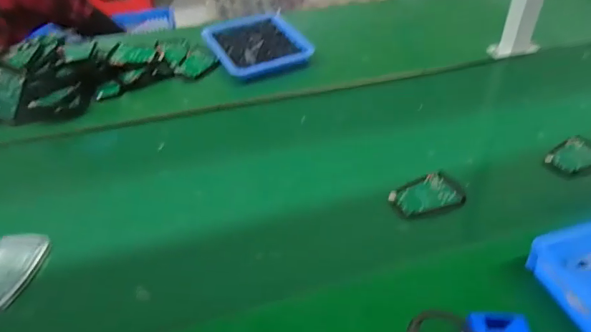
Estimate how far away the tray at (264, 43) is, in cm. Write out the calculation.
Endpoints: (201, 32), (314, 52)
Real size ≈ 24.0 cm
Size in the image = √((314 - 201)² + (52 - 32)²) = 115 px
Focal length ≈ 400 px
Distance = focal length × real size / size in the image = 400 × 24.0 / 115 = 83.5 cm
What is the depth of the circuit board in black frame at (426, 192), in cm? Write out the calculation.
Endpoints: (392, 207), (461, 185)
Real size ≈ 9.7 cm
Size in the image = √((461 - 392)² + (207 - 185)²) = 72 px
Distance = focal length × real size / size in the image = 400 × 9.7 / 72 = 53.9 cm
